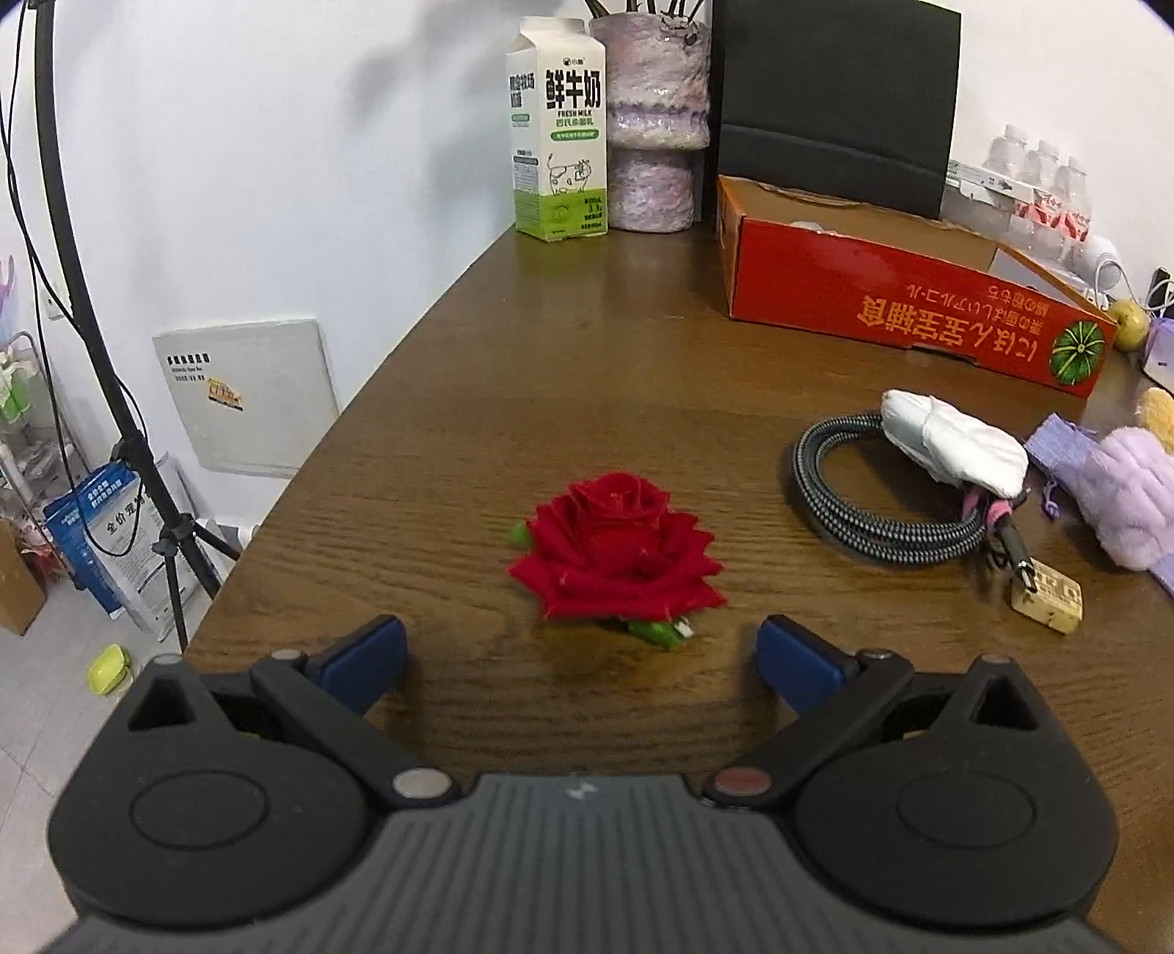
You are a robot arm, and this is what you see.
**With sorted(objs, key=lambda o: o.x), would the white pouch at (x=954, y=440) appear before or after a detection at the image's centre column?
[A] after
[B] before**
[A] after

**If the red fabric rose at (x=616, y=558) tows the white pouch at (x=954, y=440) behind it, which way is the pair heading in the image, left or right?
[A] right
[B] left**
[B] left

